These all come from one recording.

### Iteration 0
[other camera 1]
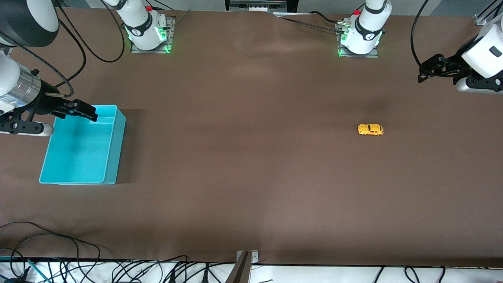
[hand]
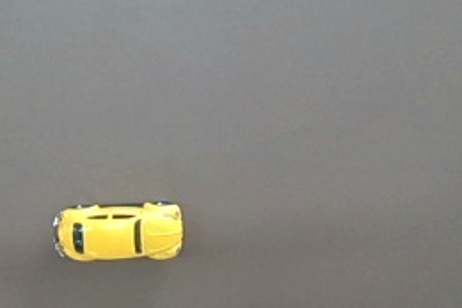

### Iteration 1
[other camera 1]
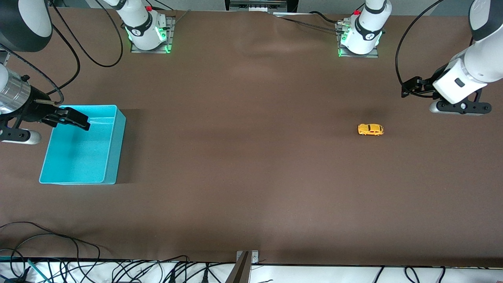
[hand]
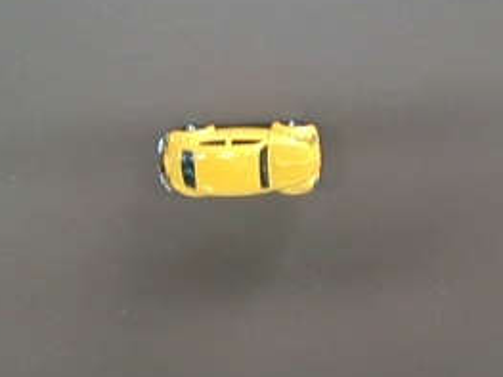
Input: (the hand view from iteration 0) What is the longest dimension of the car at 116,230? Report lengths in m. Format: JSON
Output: {"value_m": 0.108}
